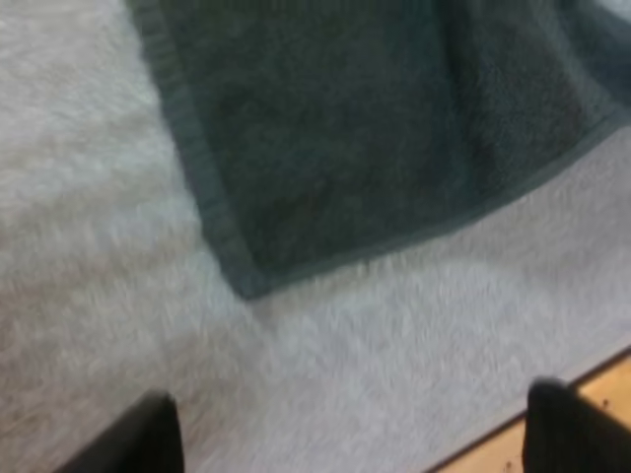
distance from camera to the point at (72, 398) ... 9.9 in
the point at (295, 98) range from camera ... 11.5 in
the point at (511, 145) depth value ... 12.5 in
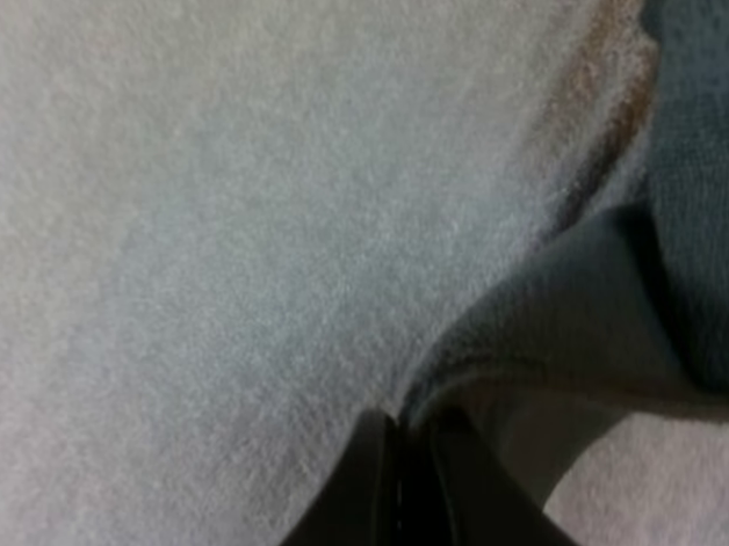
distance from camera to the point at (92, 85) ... 18.2 in
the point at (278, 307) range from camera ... 16.4 in
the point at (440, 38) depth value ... 16.3 in
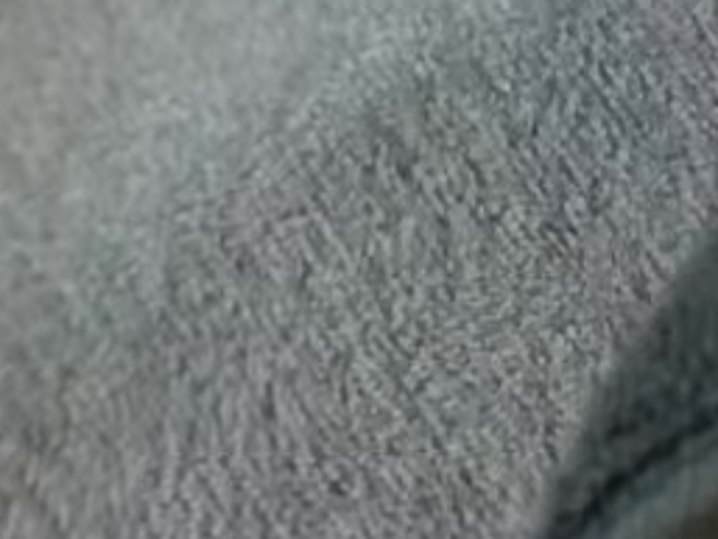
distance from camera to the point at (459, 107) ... 10.3 in
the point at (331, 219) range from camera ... 10.4 in
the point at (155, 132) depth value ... 10.5 in
